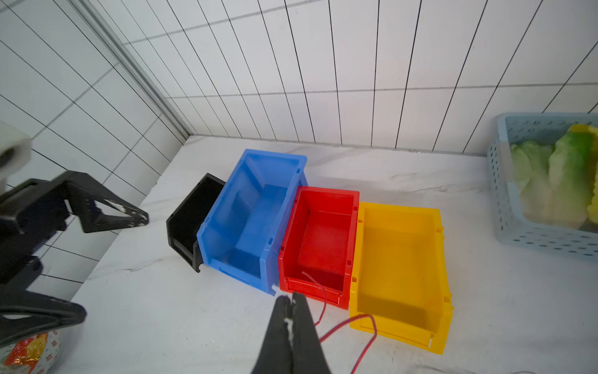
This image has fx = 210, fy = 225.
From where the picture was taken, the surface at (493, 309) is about 0.306 meters away.
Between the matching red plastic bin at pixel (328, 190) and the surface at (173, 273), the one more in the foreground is the matching red plastic bin at pixel (328, 190).
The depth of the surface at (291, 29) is 0.399 meters.
